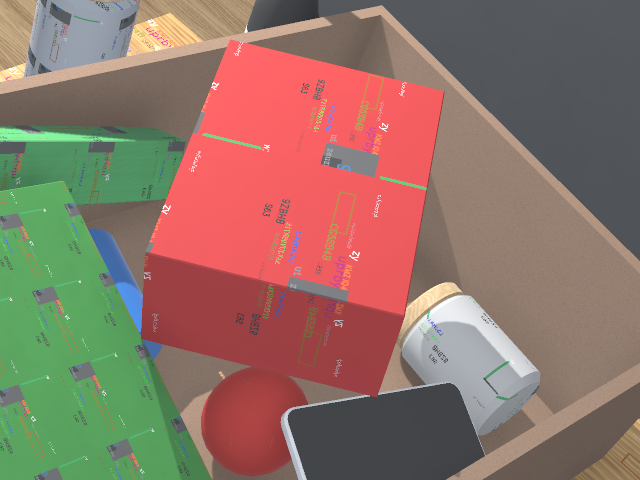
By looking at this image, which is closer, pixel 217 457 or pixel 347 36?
pixel 217 457

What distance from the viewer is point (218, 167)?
2.349 feet

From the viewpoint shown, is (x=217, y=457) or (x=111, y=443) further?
(x=217, y=457)

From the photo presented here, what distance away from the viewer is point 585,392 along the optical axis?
92.0 cm

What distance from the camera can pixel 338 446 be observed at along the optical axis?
0.765 meters

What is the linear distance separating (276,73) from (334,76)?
4.1 cm

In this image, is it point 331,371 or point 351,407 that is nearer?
point 331,371

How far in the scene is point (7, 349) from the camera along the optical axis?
66.0 cm

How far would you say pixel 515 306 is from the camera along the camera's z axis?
952 mm

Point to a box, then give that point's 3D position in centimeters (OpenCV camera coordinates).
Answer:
(294,219), at (-1.6, -1.3, 69.7)

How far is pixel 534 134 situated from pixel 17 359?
0.744 metres

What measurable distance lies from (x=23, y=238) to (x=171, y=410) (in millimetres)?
144

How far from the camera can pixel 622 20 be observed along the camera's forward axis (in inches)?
44.32

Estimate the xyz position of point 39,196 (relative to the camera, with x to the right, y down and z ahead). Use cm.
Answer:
(-18.4, -2.8, 73.1)

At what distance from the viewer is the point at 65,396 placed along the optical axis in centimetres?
67.0

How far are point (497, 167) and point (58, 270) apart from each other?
1.270 feet

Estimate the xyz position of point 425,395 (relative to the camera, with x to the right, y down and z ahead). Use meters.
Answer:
(0.078, 0.115, 0.825)

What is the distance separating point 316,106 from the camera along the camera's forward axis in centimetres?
76.8
